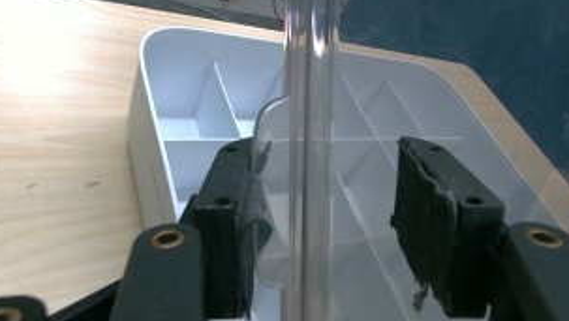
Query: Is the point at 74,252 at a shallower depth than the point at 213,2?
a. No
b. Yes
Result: b.
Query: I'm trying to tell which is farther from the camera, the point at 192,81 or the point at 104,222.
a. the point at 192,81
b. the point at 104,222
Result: a.
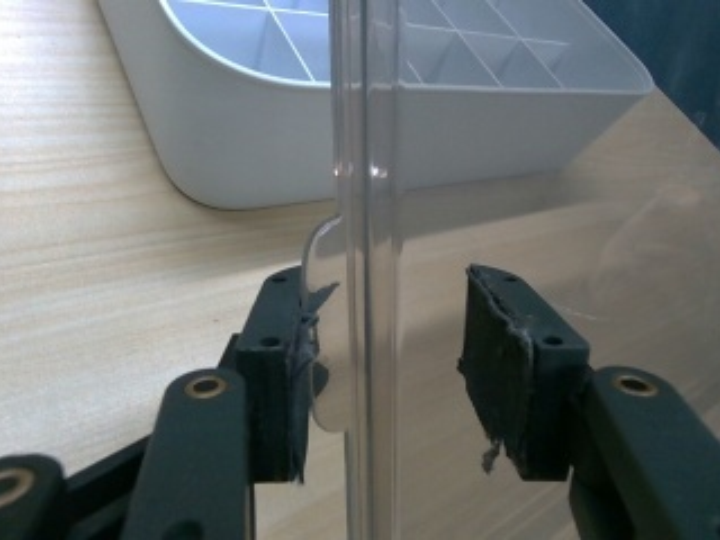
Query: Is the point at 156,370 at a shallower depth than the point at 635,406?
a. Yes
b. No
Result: b.
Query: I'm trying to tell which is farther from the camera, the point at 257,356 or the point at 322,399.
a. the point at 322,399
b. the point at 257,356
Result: a.
